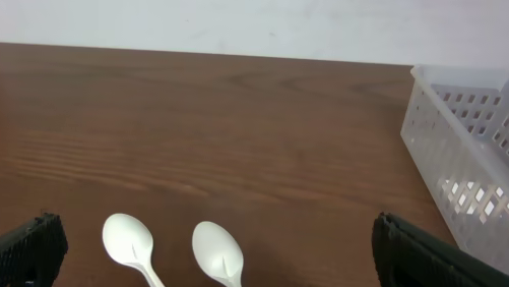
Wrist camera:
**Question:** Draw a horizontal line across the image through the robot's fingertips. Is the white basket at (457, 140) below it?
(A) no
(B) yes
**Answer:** (A) no

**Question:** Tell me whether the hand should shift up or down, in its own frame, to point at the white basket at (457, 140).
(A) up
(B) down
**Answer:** (B) down

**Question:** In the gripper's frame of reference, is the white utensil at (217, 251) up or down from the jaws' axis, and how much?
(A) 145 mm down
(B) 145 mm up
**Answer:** (A) 145 mm down

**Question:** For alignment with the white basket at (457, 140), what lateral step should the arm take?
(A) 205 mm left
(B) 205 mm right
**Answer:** (B) 205 mm right

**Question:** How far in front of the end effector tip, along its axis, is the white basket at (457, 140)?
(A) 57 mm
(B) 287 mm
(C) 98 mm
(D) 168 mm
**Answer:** (D) 168 mm

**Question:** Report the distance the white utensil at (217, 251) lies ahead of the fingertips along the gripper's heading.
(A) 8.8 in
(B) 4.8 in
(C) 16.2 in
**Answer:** (B) 4.8 in

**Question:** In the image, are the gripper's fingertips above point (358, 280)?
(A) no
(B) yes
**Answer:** (B) yes

